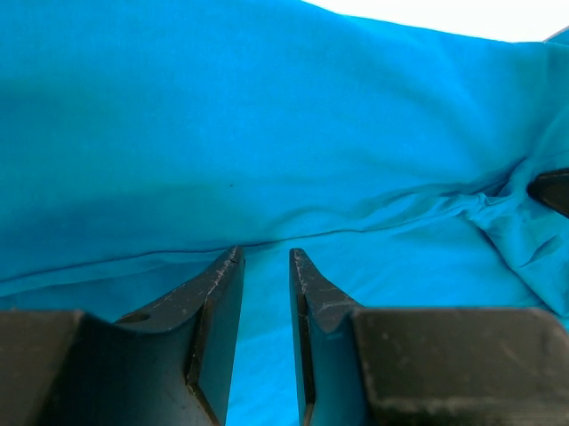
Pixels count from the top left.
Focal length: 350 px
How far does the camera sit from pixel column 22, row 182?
roughly 0.123 m

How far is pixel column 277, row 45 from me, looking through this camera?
roughly 0.150 m

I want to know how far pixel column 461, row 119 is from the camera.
roughly 0.204 m

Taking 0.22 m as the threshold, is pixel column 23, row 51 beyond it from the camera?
no

